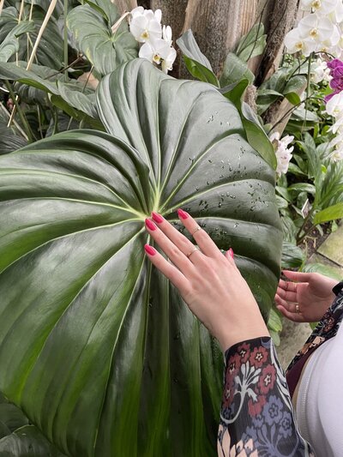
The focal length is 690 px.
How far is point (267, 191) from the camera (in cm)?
148.9
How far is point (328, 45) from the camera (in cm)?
188.6
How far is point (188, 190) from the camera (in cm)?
135.5
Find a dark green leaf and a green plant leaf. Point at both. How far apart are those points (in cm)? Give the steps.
Dark green leaf: at (101, 39), depth ≈ 176.6 cm
Green plant leaf: at (250, 122), depth ≈ 164.9 cm
Difference across the image ≈ 43.3 cm
Depth difference = 176.6 − 164.9 = 11.7 cm
Total distance = √(difference across the image² + depth difference²) = √(43.3² + 11.7²) = 44.9 cm
